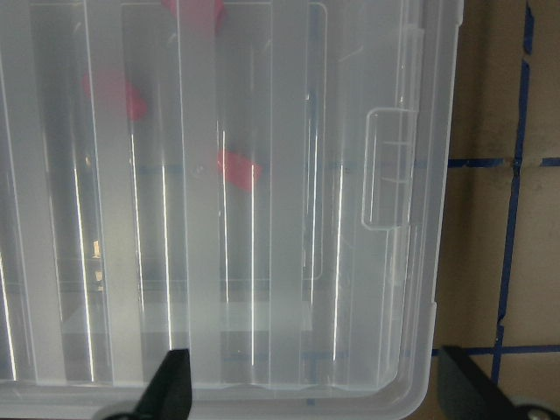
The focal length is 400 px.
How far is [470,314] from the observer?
0.501m

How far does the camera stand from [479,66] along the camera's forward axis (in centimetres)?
44.4

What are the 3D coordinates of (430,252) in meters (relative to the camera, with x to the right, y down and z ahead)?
(0.106, 0.033, 0.298)

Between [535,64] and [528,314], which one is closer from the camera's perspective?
[535,64]

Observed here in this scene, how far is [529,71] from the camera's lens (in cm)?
44.7

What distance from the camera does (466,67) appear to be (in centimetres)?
44.4

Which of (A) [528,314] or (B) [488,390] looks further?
(A) [528,314]

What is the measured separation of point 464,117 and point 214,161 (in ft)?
0.991

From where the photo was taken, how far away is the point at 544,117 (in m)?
0.457

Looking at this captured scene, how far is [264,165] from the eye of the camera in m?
0.307

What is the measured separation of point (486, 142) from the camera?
46.0cm

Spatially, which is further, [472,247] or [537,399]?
[537,399]

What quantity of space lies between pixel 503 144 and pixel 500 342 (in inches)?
9.78

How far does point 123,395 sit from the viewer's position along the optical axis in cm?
31.2

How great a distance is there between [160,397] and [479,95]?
456 millimetres

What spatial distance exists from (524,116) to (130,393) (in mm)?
484

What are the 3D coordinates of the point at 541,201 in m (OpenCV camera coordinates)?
(0.302, -0.007, 0.476)

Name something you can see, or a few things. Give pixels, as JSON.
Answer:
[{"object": "lid", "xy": [262, 219]}]
